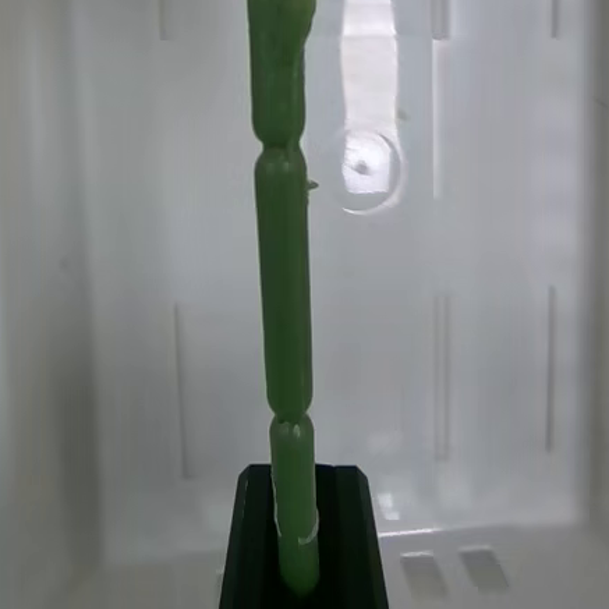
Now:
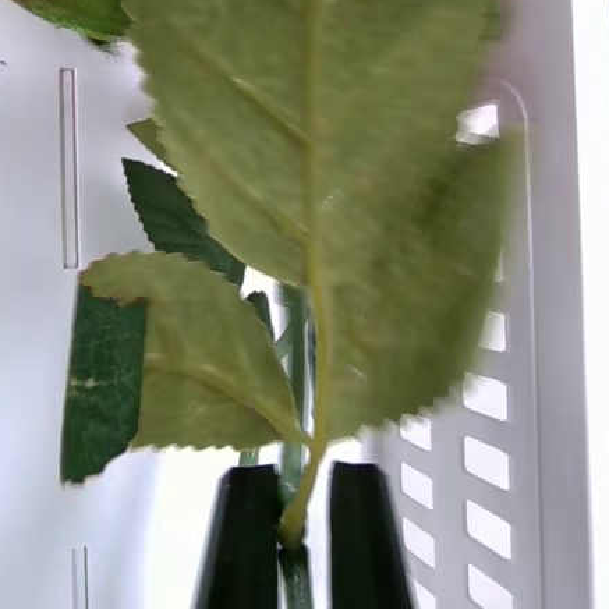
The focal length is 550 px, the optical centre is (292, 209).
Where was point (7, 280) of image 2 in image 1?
[239, 49]
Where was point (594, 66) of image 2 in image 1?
out of view
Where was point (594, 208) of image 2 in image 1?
out of view
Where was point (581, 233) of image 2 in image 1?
out of view
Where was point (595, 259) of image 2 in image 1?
out of view
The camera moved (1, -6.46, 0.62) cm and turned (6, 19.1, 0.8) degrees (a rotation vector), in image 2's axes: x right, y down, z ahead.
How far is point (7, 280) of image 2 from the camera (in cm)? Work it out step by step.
In image 1: (239, 49)
Lens distortion: small
Without the rotation = (239, 49) rotated by (-6, -19.1, -0.8) degrees = (42, 101)
Disparity in y = 101 - 280 = -179 px
Pixels from centre = 101 - 209 = -108 px
Depth = (focal length * move down - pixels from centre * move ahead) / disparity = (550 * (-6.46) - (-108) * 0.62) / (-179) = (-3553 - (-66.96)) / (-179) = -3486.04 / (-179) = 19.5 cm
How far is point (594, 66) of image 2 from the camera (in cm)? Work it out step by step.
In image 1: out of view, so can't triangulate
Depth ~ 16.8 cm
